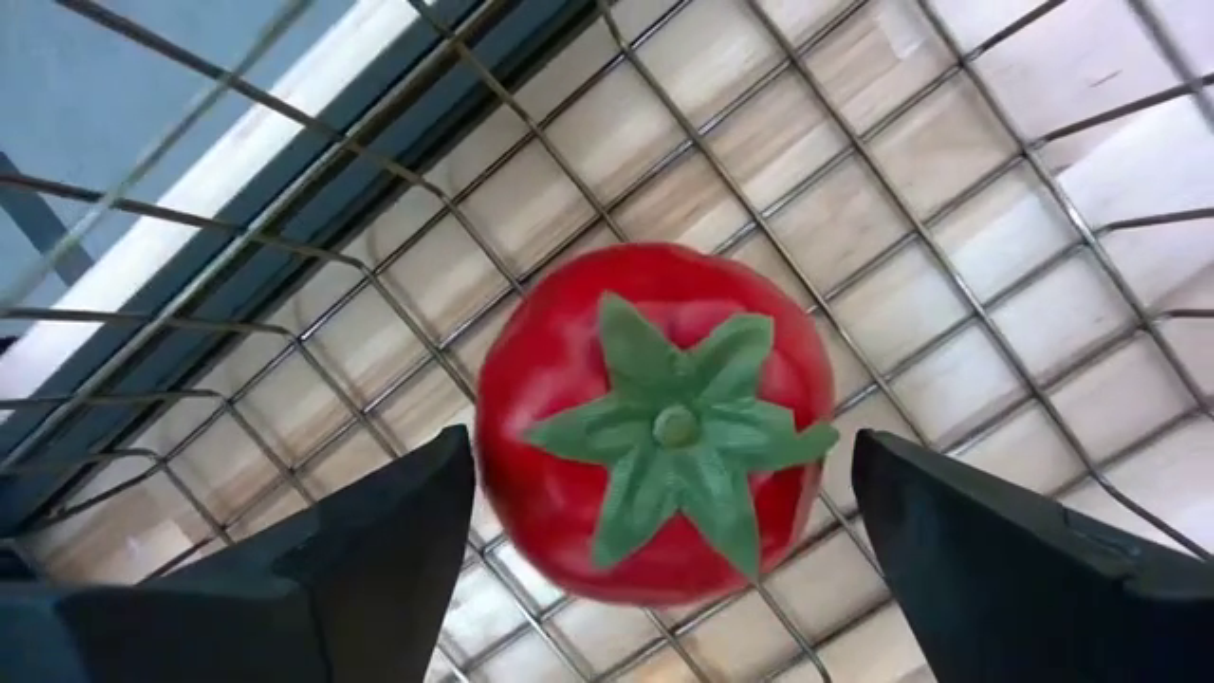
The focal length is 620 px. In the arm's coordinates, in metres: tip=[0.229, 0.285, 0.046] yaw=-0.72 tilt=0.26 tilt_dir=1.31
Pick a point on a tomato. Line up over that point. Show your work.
Tomato: pixel (655, 422)
Where the gripper would land: (669, 454)
Error right in the picture: about -0.002 m
Error up in the picture: about 0.009 m
Picture right, in the arm's axes = (cos(yaw), sin(yaw)) = (cos(-0.72), sin(-0.72)) = (0.752, -0.659)
Picture up, in the arm's axes = (-sin(yaw), cos(yaw)) = (0.659, 0.752)
Move = error right * picture right + error up * picture up = -0.002 * (0.752, -0.659) + 0.009 * (0.659, 0.752) = (0.004, 0.008) m
New position = tip + move = (0.229, 0.285) + (0.004, 0.008) = (0.233, 0.293) m
Length of the move = sqrt(0.004^2 + 0.008^2) = 0.009 m
Already lined up (within 0.02 m)? 0.009 < 0.02, so yes
